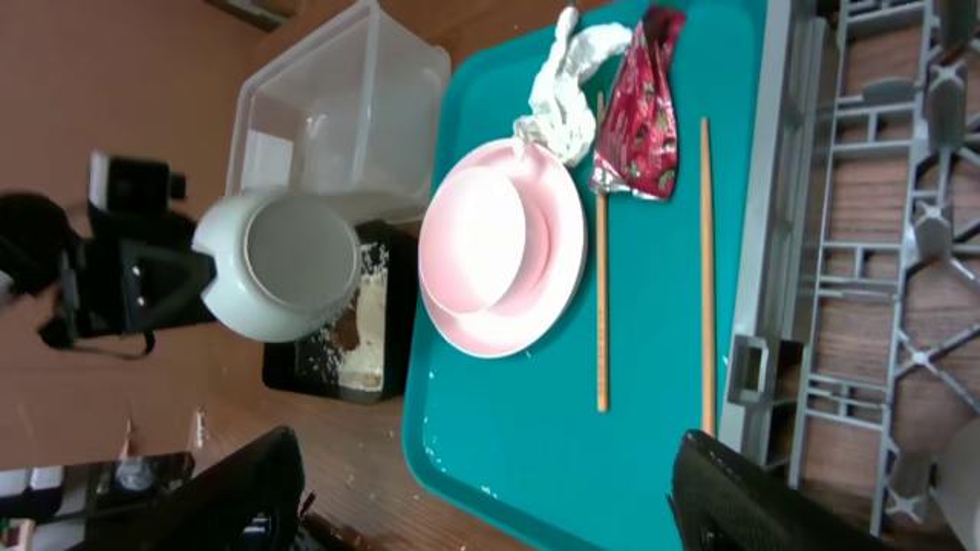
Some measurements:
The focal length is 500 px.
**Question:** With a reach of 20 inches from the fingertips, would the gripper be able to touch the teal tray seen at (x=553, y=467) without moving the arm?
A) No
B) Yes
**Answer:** B

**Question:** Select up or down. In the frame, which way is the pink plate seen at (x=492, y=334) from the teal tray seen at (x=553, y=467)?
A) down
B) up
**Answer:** B

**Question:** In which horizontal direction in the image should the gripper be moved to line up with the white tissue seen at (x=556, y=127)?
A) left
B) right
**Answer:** B

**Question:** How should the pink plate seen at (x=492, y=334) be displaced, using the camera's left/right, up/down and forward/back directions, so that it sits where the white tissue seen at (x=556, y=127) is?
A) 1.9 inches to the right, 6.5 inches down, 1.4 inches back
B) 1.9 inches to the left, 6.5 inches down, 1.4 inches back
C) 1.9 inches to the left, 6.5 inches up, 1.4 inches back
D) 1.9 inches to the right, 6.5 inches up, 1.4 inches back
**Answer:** D

